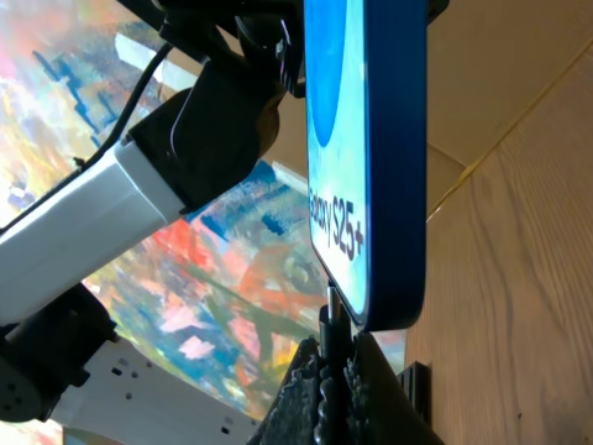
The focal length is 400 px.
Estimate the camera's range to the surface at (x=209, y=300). 1.165 m
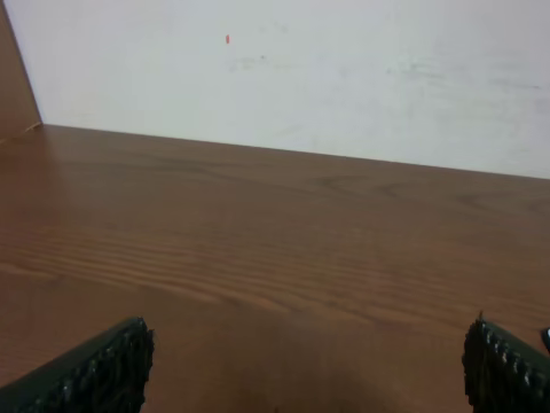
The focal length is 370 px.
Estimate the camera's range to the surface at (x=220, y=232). 0.433 m
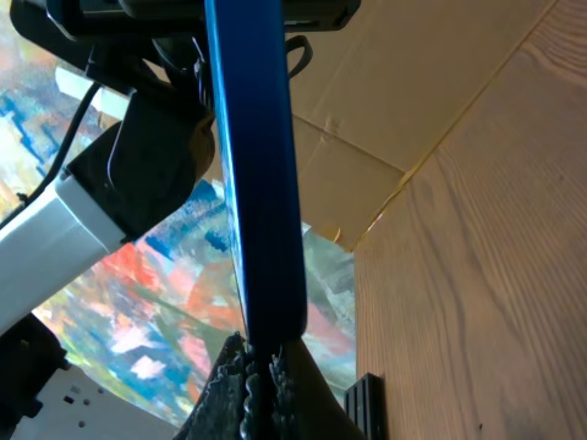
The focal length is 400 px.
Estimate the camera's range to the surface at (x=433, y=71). 0.672 m
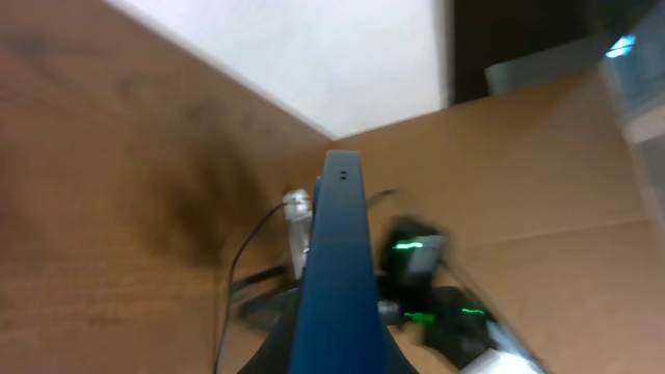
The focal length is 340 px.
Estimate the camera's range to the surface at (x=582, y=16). 0.725 m
